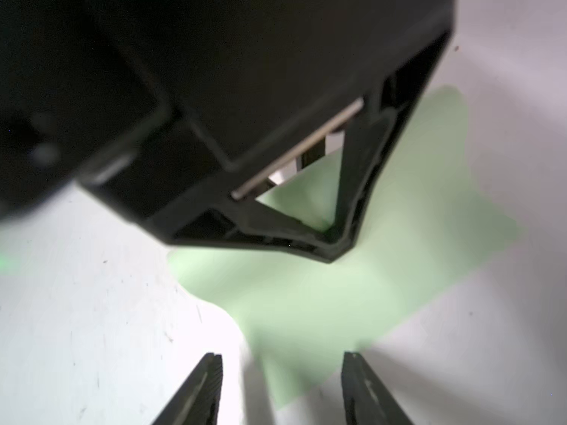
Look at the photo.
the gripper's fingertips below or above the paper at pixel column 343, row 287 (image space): Below.
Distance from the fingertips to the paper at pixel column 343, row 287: 4 cm.
